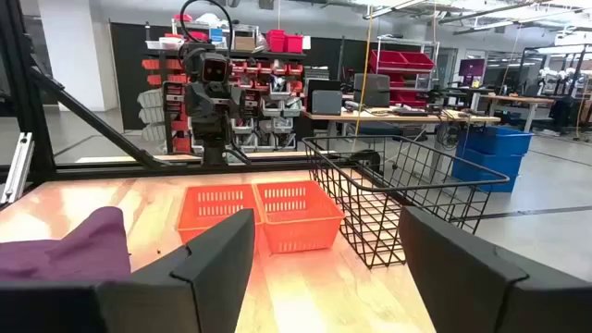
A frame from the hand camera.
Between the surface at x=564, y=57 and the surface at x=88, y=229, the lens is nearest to the surface at x=88, y=229.
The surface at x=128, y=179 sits 2.2 feet from the camera.
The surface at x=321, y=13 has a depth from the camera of 15.7 feet.
